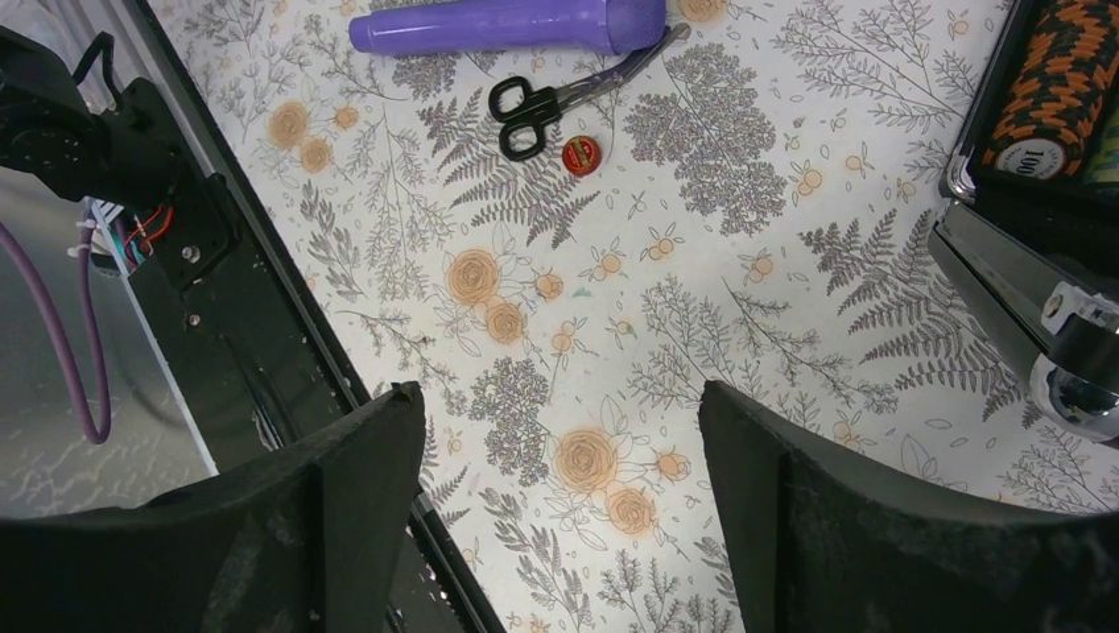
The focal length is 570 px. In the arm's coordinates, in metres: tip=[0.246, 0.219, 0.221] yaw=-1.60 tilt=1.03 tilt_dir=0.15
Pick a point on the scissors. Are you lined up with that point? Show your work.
Scissors: pixel (549, 102)
Spot straight below the gripper: (666, 396)
Gap right in the image ≈ -0.074 m
Gap up in the image ≈ 0.202 m
Image right, in the arm's axes = (cos(yaw), sin(yaw)) = (cos(-1.60), sin(-1.60)) = (-0.029, -1.000)
Image up, in the arm's axes = (-sin(yaw), cos(yaw)) = (1.000, -0.029)
Move = gap right * image right + gap up * image up = -0.074 * (-0.029, -1.000) + 0.202 * (1.000, -0.029) = (0.204, 0.068) m
Goal = tip + move = (0.246, 0.219) + (0.204, 0.068) = (0.450, 0.287) m
Length of the move = sqrt(0.204^2 + 0.068^2) = 0.215 m
Lined up (within 0.02 m)? 0.215 >= 0.02, so no
